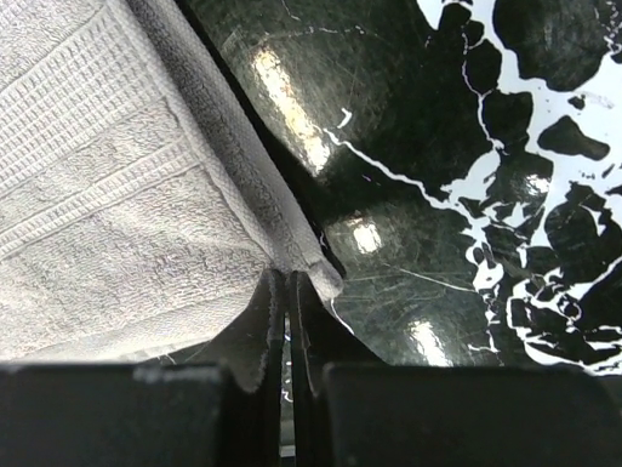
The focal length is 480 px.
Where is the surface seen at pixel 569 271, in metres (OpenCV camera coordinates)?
(0.081, 0.012, 0.151)

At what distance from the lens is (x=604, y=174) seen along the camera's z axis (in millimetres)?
132

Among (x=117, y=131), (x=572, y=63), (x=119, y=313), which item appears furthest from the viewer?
(x=119, y=313)

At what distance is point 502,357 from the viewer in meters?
0.176

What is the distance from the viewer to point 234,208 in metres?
0.156

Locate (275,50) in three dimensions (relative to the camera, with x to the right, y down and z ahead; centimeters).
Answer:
(-1.0, -5.4, 13.7)

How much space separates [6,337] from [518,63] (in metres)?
0.247

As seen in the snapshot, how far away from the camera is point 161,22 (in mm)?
133

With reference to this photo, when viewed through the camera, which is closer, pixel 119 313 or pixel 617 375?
pixel 617 375

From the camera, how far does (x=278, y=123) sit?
0.149m

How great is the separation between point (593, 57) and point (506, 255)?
0.204 ft

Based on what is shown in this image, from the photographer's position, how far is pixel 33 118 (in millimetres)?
155

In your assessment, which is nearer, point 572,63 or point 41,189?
point 572,63

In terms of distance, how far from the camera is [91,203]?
16.7cm

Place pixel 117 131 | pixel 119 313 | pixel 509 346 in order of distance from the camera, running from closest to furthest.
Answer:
1. pixel 117 131
2. pixel 509 346
3. pixel 119 313

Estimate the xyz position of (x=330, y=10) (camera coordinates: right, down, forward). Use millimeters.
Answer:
(5, -61, 127)

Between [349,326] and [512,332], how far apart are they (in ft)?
0.191

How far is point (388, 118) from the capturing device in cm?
13.9

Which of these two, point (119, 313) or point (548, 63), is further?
point (119, 313)

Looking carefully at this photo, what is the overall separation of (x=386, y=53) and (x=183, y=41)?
2.31 inches

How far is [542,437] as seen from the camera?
0.032 meters

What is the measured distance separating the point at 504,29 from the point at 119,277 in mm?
156

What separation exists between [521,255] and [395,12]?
8.3 cm
